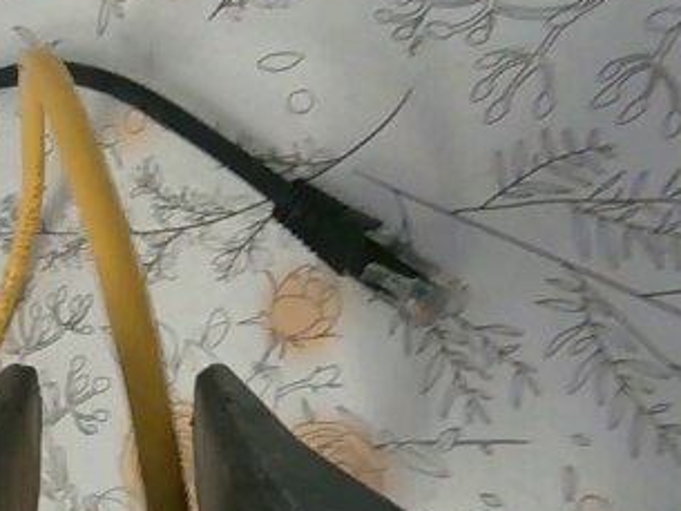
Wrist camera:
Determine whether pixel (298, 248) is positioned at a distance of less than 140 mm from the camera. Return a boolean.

False

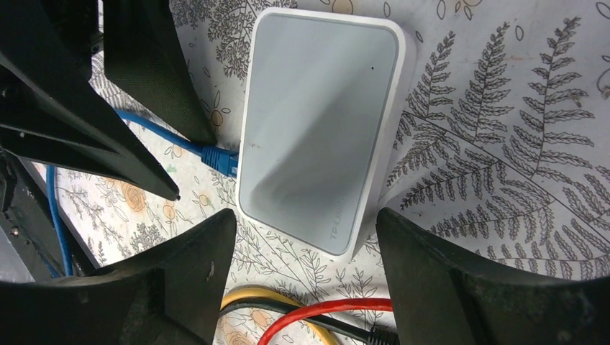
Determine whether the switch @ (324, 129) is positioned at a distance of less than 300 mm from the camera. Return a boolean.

True

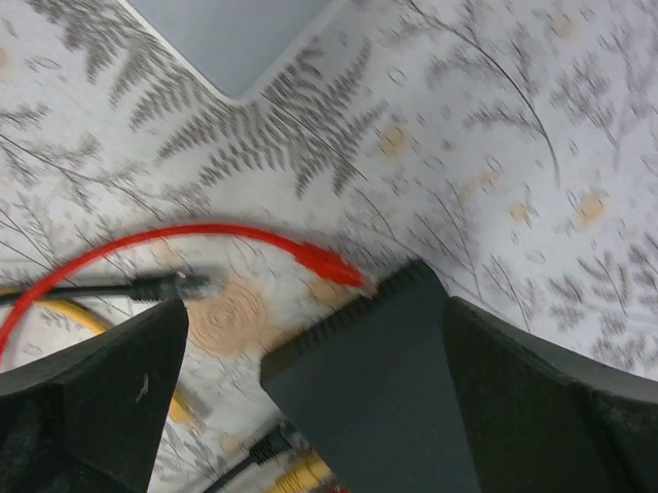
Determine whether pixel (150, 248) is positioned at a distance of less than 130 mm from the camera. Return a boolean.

False

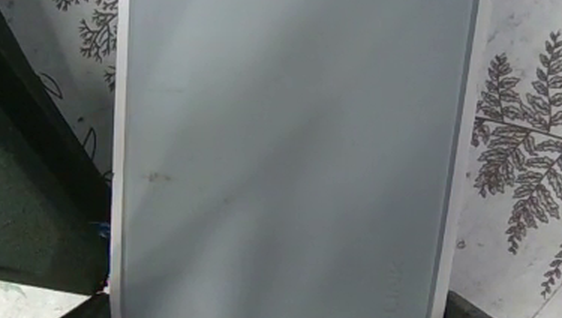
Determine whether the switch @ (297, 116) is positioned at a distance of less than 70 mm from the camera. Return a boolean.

False

